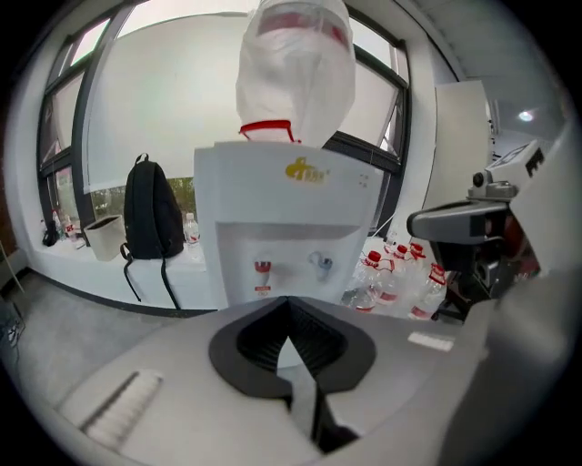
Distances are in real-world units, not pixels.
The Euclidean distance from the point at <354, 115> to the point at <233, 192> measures 1227 mm.
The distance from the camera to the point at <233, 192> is 170 mm.
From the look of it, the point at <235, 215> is 184 mm from the camera.
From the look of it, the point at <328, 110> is 204 mm from the camera.
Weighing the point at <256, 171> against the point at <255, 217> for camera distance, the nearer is the point at <256, 171>.
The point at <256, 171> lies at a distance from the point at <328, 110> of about 195 mm.
